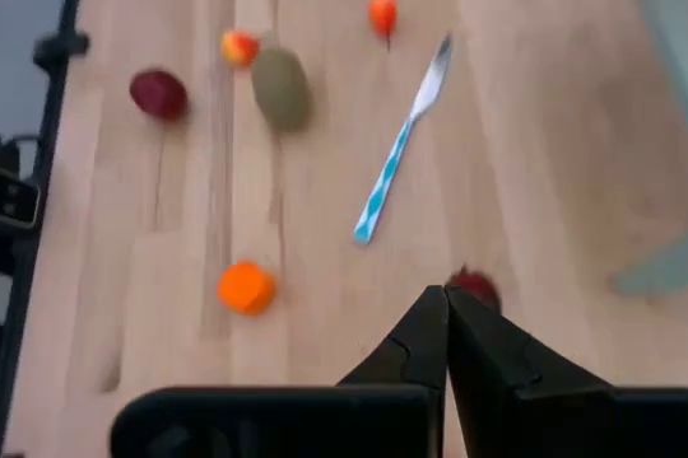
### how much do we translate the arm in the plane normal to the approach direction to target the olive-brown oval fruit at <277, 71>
12.0 centimeters left and 6.0 centimeters up

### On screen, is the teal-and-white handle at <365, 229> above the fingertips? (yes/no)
Yes

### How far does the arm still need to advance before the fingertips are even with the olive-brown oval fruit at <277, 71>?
28.4 centimeters

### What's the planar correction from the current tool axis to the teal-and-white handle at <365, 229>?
4.2 centimeters left and 6.4 centimeters down

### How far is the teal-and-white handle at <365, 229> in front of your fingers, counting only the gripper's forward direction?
22.4 centimeters

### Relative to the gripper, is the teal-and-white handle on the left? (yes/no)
Yes

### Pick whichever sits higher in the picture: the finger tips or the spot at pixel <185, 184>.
The spot at pixel <185, 184>

